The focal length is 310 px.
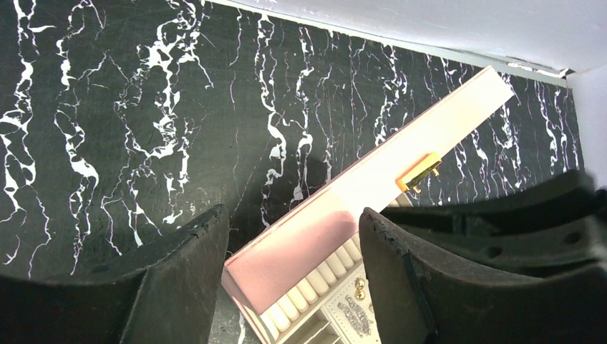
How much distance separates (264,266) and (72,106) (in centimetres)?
32.0

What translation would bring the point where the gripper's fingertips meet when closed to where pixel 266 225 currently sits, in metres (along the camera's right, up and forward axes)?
(-0.037, -0.046, 0.240)

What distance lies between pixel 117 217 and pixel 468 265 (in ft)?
1.137

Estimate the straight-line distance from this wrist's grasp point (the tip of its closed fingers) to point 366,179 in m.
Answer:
0.044

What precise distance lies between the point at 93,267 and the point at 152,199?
8.9 centimetres

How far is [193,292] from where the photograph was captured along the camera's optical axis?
0.098 meters

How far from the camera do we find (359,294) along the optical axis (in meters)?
0.339

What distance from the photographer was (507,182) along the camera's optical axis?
0.571m

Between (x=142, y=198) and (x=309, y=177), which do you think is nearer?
(x=142, y=198)

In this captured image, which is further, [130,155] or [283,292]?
[130,155]

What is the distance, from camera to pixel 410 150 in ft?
0.576

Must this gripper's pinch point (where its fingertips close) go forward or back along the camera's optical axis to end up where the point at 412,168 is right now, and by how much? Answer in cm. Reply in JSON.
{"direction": "forward", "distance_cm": 2.3}

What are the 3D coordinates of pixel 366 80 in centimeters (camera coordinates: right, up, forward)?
(10.7, 14.8, 48.5)

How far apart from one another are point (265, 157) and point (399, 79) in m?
0.271

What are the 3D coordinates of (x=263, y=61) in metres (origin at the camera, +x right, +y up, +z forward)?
(-0.048, 0.154, 0.423)

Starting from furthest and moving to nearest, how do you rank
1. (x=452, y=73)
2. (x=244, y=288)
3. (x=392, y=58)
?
(x=452, y=73)
(x=392, y=58)
(x=244, y=288)

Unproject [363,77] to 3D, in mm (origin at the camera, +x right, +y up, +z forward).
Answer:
(102, 153, 483)

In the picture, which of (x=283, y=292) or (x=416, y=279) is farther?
(x=283, y=292)

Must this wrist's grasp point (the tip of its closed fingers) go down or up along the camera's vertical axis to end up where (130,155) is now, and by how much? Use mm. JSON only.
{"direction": "up", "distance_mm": 39}

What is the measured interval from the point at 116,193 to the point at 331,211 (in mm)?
279

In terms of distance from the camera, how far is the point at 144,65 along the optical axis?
0.365 m

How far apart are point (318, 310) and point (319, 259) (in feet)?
0.665

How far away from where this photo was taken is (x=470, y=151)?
54.7 centimetres

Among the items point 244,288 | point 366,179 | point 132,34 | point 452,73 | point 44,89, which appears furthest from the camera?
point 452,73

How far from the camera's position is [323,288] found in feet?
1.086

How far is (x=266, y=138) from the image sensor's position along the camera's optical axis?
408 millimetres

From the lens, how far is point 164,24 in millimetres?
381
